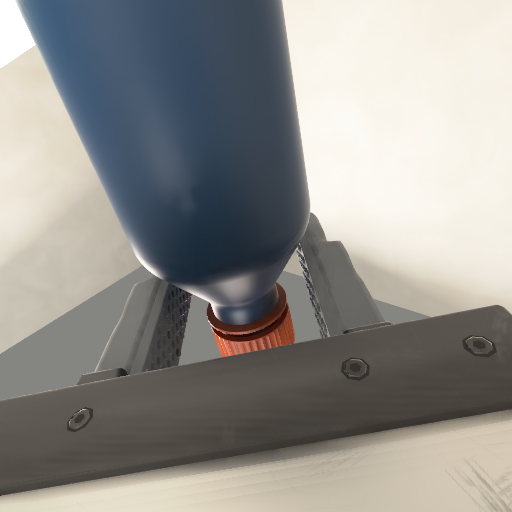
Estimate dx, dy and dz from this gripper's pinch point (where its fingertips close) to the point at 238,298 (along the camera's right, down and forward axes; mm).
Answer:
(1, 18, -45)

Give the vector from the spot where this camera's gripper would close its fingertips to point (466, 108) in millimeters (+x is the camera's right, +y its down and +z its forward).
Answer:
(859, -593, 1210)

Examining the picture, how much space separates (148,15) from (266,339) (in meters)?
0.10

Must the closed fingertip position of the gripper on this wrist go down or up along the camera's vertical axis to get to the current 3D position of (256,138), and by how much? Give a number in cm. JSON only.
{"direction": "up", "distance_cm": 2.2}

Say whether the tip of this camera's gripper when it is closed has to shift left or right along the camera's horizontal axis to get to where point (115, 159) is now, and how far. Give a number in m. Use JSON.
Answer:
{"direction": "left", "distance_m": 0.025}

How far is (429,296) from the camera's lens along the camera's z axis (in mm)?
1945

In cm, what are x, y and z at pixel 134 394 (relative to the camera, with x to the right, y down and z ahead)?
(-2.3, 2.6, 6.4)

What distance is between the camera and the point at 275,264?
0.10m

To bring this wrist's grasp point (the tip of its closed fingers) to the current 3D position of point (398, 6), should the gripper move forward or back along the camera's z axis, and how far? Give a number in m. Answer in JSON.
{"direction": "forward", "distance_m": 1.186}

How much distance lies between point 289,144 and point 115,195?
0.150 ft

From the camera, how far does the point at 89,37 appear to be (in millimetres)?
62

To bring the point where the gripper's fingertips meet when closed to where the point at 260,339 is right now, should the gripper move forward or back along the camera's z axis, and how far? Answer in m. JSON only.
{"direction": "back", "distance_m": 0.031}

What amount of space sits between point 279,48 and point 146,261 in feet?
0.21

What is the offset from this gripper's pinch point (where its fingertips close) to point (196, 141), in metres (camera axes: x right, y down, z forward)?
(-0.006, -0.020, -0.081)

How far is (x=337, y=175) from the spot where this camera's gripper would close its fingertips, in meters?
1.90

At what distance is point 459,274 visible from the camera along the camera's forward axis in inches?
68.97

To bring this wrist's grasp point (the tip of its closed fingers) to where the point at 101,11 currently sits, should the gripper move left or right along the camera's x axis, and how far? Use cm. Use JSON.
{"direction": "left", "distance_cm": 2.1}

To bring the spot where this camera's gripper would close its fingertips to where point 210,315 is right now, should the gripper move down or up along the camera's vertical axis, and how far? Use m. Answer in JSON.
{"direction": "down", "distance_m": 0.027}

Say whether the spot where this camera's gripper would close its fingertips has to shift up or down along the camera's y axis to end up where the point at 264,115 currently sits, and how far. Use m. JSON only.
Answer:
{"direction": "up", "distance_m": 0.027}

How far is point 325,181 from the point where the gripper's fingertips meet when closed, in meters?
1.96
